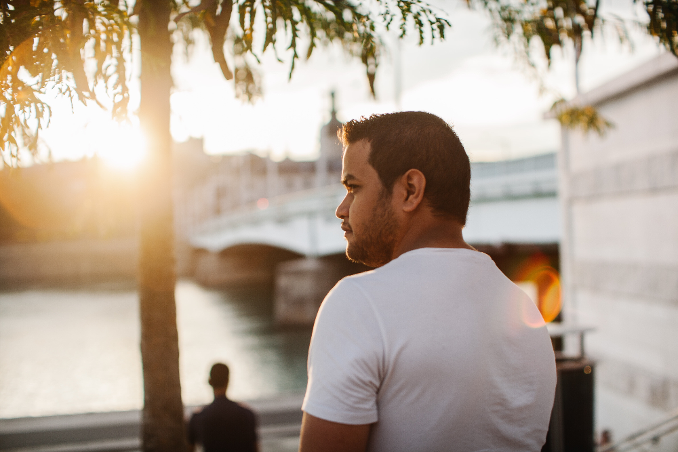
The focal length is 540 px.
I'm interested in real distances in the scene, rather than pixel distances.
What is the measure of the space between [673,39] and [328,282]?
22656 mm

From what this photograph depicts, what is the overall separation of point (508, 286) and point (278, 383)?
58.3ft

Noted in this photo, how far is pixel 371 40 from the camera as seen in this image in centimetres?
246

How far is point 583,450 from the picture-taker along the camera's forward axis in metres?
3.77

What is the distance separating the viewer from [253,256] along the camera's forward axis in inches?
1925

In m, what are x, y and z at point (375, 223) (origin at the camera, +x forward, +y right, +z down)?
(1.13, 0.08, -0.01)

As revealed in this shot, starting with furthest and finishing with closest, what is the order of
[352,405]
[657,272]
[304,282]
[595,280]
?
1. [304,282]
2. [595,280]
3. [657,272]
4. [352,405]

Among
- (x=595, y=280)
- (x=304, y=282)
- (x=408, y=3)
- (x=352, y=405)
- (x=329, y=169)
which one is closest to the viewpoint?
(x=352, y=405)

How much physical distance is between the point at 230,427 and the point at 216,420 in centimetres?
10

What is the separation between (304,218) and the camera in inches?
959

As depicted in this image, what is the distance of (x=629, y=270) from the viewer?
317 inches

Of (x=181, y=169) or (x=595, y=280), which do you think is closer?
(x=595, y=280)

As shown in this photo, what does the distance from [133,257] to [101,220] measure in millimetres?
57022

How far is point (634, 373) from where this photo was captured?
775 cm

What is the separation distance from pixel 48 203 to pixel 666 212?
12.7 metres

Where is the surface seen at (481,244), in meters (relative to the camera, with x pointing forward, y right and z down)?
(18.17, 4.82, 0.64)

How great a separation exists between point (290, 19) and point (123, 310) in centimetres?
3396

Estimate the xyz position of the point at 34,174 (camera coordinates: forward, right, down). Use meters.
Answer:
(3.44, -1.94, -0.33)

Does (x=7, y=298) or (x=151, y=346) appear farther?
(x=7, y=298)

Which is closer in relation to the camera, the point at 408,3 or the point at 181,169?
the point at 408,3

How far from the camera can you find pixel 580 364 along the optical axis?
3.82m

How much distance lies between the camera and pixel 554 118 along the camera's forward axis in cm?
973

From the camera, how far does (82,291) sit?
44.9m
